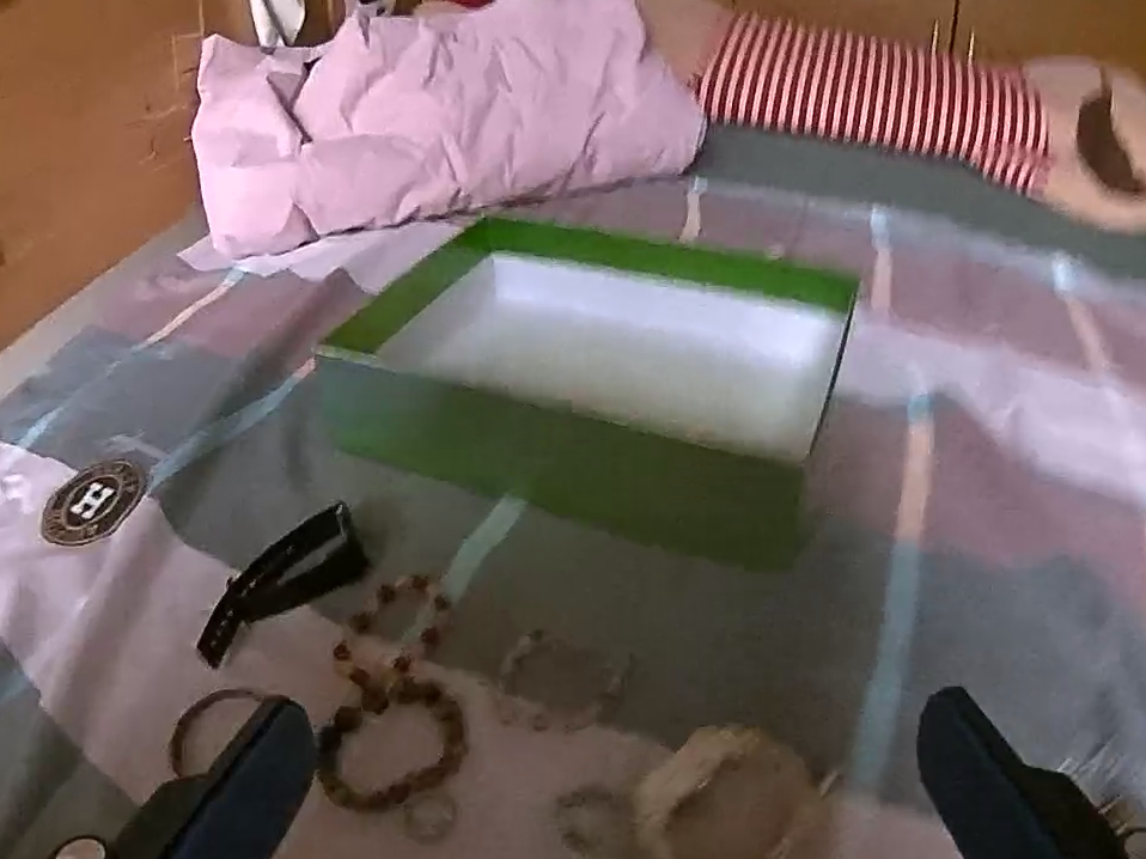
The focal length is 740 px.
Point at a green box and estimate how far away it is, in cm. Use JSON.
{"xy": [631, 331], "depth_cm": 52.3}
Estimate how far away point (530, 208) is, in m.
0.707
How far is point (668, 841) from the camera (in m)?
0.257
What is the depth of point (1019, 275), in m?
0.626
